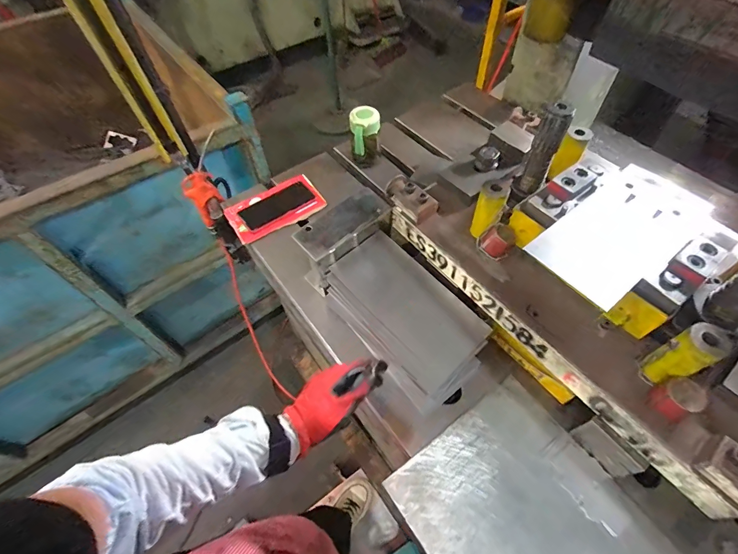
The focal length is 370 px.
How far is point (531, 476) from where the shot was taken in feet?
1.711

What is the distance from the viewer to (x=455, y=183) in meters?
0.652

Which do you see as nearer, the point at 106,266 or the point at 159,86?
the point at 159,86

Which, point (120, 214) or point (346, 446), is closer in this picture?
point (120, 214)

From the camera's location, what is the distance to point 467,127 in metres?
0.995

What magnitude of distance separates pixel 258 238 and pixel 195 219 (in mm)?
510

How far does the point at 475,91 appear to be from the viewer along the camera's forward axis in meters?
1.111

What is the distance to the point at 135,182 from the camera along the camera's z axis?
3.184 feet

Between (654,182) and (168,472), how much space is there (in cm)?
72.4

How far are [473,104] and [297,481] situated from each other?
1318 mm

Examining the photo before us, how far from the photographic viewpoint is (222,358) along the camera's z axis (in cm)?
171.8

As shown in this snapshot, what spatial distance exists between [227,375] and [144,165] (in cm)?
107.8

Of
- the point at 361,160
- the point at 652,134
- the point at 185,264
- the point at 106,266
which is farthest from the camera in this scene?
the point at 652,134

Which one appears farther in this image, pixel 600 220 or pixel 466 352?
pixel 466 352

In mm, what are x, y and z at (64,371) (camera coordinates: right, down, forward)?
(-971, 299, 1233)

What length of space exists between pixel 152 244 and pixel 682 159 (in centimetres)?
206.7

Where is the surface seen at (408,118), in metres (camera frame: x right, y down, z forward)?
(0.111, -0.441, 1.021)

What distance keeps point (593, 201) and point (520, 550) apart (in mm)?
474

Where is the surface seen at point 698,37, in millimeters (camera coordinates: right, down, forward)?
(263, -191, 285)

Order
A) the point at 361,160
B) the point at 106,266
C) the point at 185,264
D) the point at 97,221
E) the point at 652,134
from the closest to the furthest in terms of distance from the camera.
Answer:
the point at 361,160
the point at 97,221
the point at 106,266
the point at 185,264
the point at 652,134

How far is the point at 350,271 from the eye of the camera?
63.8cm

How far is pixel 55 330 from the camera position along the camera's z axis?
1.122 m

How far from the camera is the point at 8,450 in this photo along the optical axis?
1336 mm
